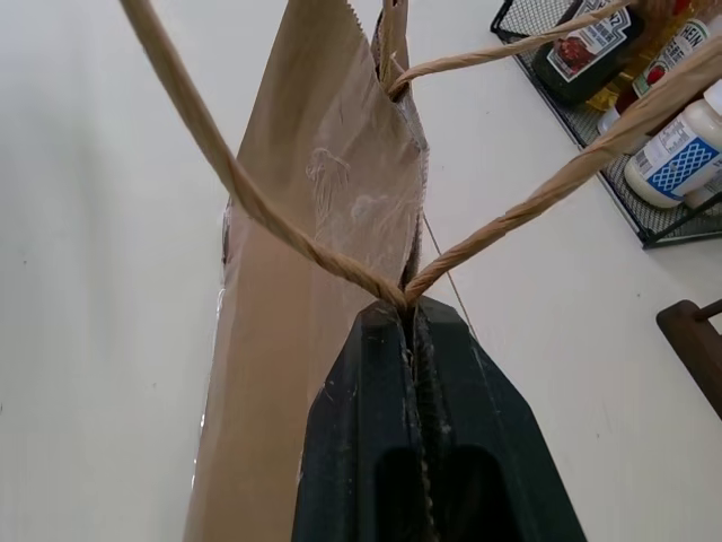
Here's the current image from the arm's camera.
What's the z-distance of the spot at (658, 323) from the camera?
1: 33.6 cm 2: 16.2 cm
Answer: 1
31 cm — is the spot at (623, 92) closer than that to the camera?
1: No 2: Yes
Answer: 1
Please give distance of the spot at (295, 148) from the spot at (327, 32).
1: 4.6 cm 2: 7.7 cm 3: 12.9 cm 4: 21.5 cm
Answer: 1
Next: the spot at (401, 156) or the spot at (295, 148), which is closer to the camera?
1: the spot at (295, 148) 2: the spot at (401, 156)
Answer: 2
